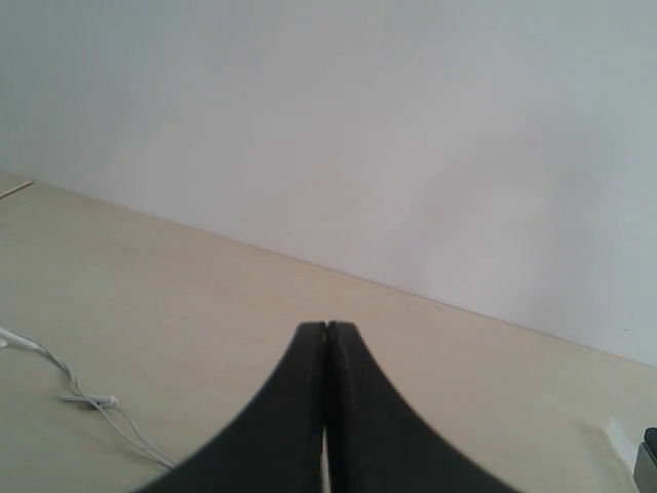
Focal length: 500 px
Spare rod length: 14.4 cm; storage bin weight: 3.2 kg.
**Question:** Give the range difference of point column 390, row 66 relative to the spot near column 99, row 401.
**Answer:** 0.217 metres

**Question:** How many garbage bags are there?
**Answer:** There are no garbage bags in view.

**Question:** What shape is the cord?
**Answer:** It is long, thin and curvy.

**Question:** what is distance of point column 168, row 386 to the camera
**Answer:** 0.412 metres

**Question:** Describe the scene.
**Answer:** A mostly bare tan surface meets a plain pale wall. A thin whitish cord lies on the left, and a partly visible dark-topped object sits at the right edge. The dark gripper reaches in from the bottom.

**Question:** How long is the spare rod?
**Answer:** The spare rod is 14.4 cm long.

**Question:** How far are point column 168, row 386 and the spot near column 99, row 401 from each other?
**Answer:** 0.053 metres

